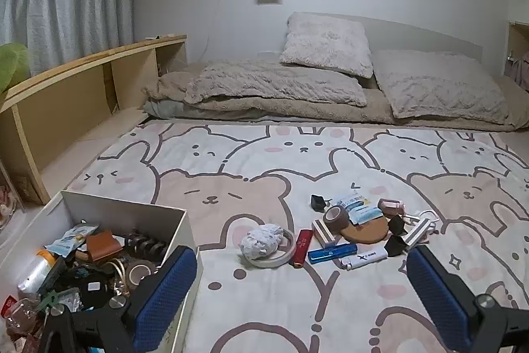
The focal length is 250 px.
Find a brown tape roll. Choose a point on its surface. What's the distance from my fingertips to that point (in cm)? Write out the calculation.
Where the fingertips would meet: pixel (299, 241), depth ≈ 13.1 cm
Brown tape roll: pixel (337, 219), depth ≈ 42.5 cm
Forward = object depth - fingertip depth = 42.5 - 13.1 = 29.4 cm
Right of the fingertips ≈ 6.5 cm
Down from the fingertips ≈ 4.0 cm
Total distance = √(forward² + right² + down²) = √(29.4² + 6.5² + 4.0²) = 30.4 cm
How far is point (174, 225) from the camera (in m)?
0.30
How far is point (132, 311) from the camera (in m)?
0.06
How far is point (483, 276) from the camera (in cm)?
32.0
